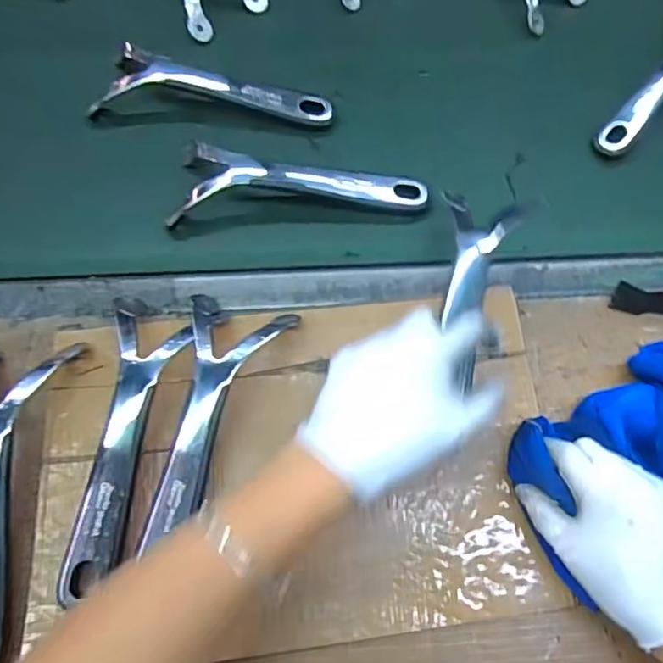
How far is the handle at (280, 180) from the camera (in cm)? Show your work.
Endpoints: (164, 221), (429, 203)
True size ≈ 23.0 cm
Size in pixels = √((429 − 164)² + (221 − 203)²) = 266 px
Focal length ≈ 560 px
Depth = focal length × true size ÷ size in pixels = 560 × 23.0 ÷ 266 = 48.4 cm
